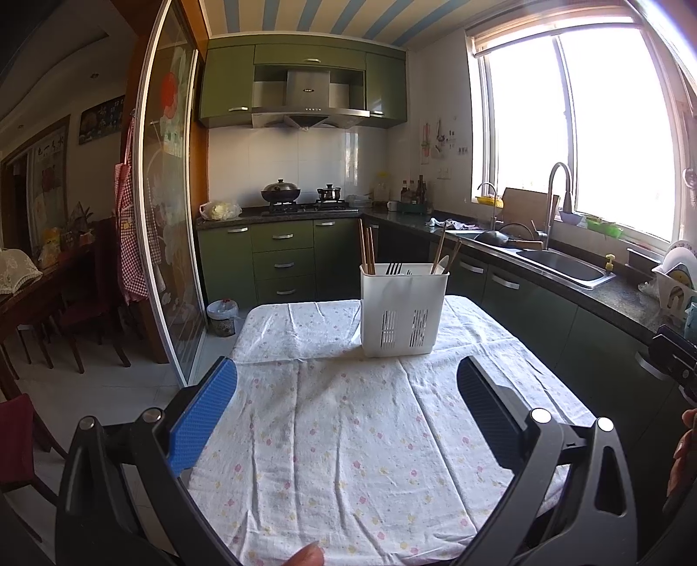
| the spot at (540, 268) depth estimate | 72.6 cm |
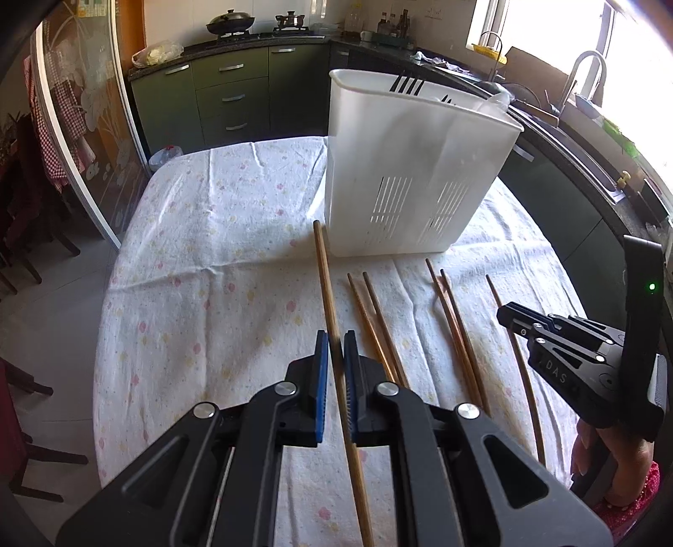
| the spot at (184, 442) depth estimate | 5.2 cm |
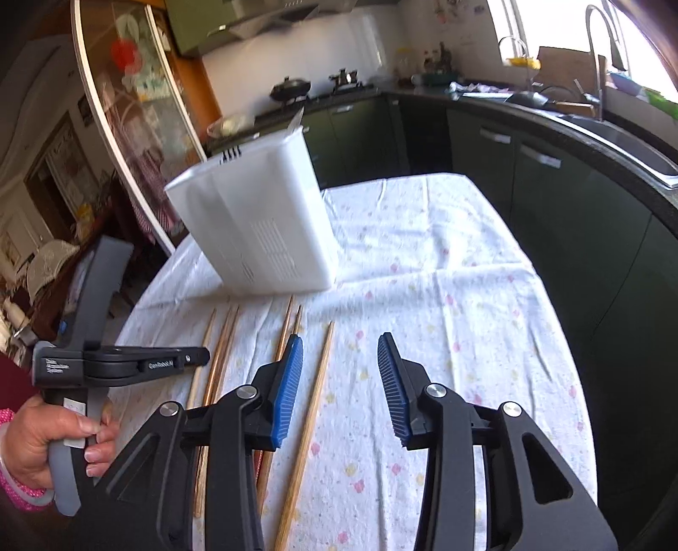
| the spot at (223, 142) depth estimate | 152.7 cm |
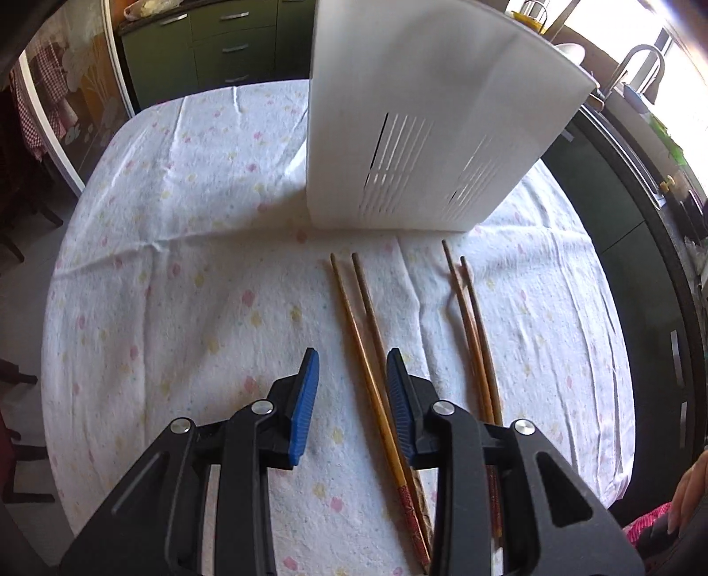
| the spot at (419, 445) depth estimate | 6.7 cm |
